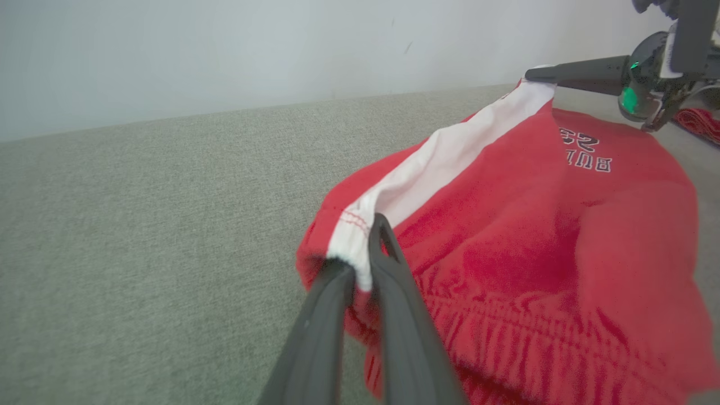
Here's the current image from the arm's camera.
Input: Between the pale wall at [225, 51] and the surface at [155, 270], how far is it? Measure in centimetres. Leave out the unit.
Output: 33.0
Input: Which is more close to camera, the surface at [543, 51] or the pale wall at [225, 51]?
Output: pale wall at [225, 51]
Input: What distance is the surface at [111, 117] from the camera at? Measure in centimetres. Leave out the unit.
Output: 34.1
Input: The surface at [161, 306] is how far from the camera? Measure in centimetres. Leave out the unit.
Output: 12.2
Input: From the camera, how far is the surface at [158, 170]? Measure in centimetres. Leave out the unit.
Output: 18.6
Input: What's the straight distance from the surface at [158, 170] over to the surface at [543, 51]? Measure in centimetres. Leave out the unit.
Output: 68.5
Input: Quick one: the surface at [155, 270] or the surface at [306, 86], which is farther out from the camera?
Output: surface at [306, 86]
